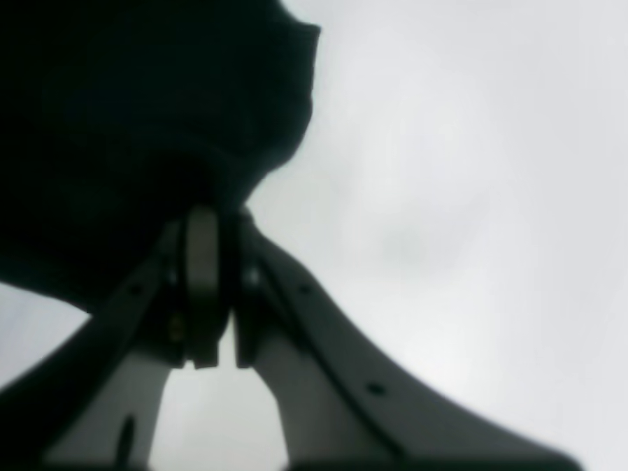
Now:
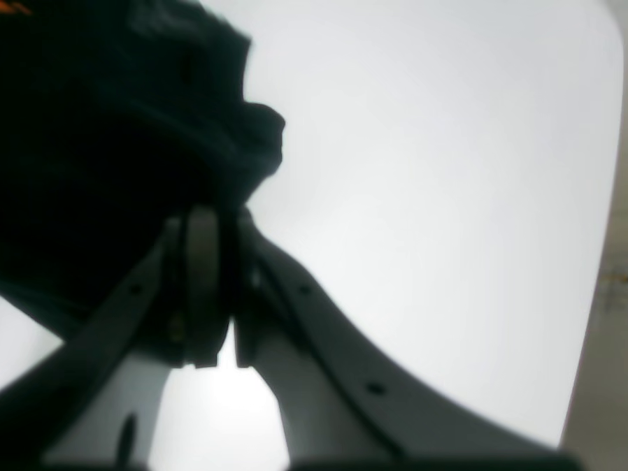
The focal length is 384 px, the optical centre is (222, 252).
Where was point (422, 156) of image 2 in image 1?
out of view
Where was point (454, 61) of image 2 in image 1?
out of view
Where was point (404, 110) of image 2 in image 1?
out of view
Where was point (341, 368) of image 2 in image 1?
on the gripper
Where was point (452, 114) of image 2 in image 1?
out of view
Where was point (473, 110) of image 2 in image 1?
out of view
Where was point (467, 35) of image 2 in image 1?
out of view
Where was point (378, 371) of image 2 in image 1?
on the gripper
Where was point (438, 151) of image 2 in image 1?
out of view
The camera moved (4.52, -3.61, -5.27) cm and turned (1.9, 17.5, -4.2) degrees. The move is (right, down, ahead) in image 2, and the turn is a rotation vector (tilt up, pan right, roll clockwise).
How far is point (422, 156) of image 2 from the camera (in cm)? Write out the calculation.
Match in image 1: out of view, so can't triangulate
Depth by eye: about 33.1 cm
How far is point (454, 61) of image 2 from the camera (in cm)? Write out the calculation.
Match in image 1: out of view, so can't triangulate
Depth by eye: about 33.8 cm
